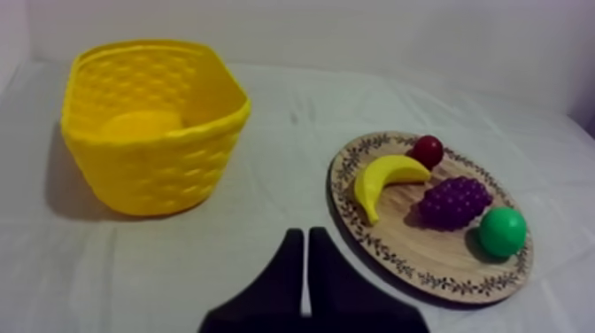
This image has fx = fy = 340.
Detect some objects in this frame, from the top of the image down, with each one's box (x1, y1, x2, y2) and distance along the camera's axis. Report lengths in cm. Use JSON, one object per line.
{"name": "yellow plastic basket", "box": [61, 41, 250, 215], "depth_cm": 30.0}
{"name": "round wooden plate", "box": [328, 132, 533, 304], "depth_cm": 36.8}
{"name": "red ball", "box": [409, 136, 444, 170], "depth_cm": 49.4}
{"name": "yellow toy banana", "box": [354, 155, 430, 225], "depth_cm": 40.1}
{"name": "purple toy grapes", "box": [418, 176, 492, 231], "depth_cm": 39.4}
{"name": "green ball", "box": [479, 207, 527, 257], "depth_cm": 36.2}

